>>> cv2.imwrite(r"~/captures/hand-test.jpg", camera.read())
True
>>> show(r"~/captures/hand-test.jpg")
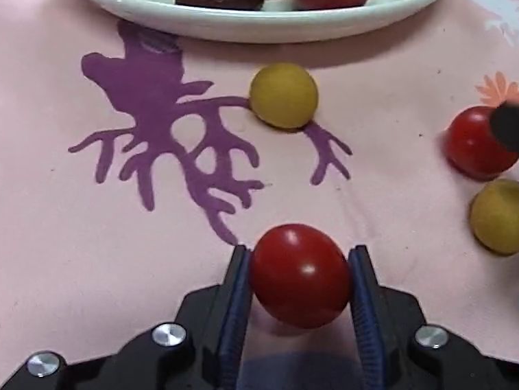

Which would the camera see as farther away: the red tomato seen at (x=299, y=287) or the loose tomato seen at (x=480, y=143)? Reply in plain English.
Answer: The loose tomato lies farther out.
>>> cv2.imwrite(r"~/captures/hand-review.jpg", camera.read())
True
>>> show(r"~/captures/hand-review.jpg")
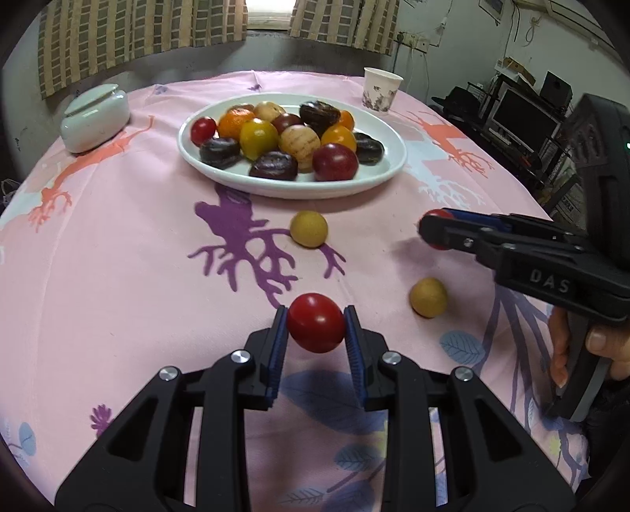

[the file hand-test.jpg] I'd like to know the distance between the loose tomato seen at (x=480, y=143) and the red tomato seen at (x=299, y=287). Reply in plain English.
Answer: About 9.5 cm apart.
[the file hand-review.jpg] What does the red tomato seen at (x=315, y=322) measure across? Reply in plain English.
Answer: Approximately 2.6 cm.
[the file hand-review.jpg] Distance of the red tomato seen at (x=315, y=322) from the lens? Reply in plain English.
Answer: Around 10.3 cm.
